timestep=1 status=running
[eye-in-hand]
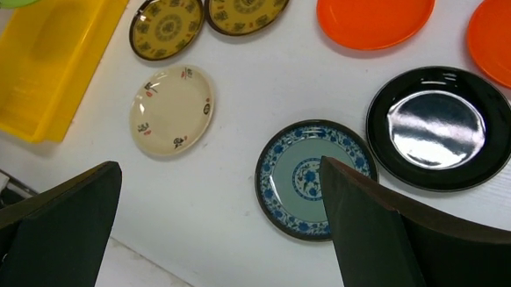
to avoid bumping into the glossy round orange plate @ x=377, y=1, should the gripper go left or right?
Left
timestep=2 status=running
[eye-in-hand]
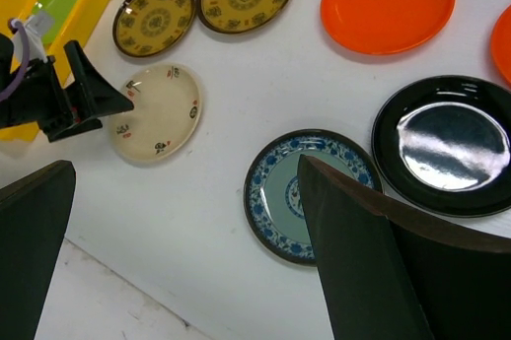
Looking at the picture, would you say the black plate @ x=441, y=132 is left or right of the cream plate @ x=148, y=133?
Right
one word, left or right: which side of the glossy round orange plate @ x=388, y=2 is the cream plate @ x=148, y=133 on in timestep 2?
Left
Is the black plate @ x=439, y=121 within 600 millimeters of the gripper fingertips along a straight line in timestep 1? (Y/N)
Y
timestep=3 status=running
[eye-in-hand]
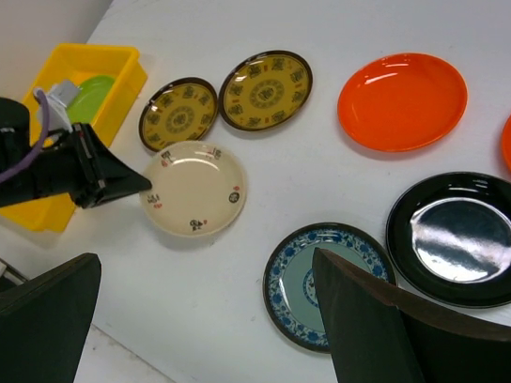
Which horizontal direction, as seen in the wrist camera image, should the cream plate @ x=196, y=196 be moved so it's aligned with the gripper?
Right
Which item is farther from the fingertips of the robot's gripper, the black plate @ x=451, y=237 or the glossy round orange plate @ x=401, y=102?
The glossy round orange plate
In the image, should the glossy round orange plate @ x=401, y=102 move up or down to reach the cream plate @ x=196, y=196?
Down
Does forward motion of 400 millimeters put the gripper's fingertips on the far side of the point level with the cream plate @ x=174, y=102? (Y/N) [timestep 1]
Y
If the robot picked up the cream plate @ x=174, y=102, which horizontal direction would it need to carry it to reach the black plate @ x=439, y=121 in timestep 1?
Right
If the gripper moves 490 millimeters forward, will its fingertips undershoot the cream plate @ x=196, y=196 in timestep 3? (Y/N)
N
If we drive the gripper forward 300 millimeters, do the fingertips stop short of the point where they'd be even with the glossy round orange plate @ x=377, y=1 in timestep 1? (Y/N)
Y
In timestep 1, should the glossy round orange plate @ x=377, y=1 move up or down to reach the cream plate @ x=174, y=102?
Down
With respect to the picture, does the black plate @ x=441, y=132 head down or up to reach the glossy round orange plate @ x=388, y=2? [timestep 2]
Up
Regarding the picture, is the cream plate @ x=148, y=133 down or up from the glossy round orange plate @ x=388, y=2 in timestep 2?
Down
